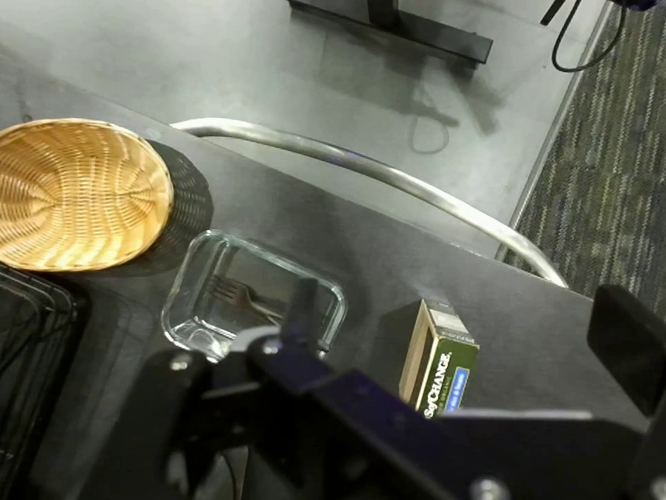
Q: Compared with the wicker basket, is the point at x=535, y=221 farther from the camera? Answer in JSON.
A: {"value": true}
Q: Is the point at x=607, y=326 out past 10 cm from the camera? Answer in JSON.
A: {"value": true}
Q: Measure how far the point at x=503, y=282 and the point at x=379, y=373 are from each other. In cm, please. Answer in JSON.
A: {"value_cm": 17.6}
